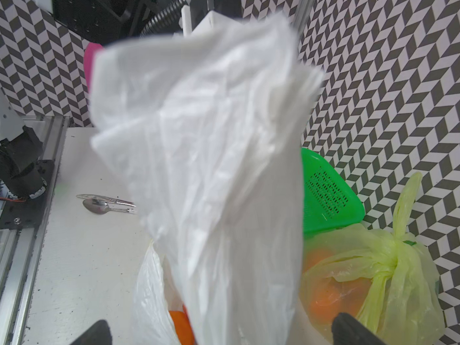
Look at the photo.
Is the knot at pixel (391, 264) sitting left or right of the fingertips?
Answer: Right
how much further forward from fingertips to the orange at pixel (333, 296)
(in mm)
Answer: 216 mm
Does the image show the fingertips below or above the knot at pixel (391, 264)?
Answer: Below
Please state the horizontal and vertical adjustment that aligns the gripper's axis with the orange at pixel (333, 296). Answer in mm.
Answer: Right by 218 mm, then down by 220 mm
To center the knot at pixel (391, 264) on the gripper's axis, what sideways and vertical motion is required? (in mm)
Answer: Right by 280 mm, then down by 141 mm
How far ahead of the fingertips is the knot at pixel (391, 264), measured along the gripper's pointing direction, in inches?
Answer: 8 in
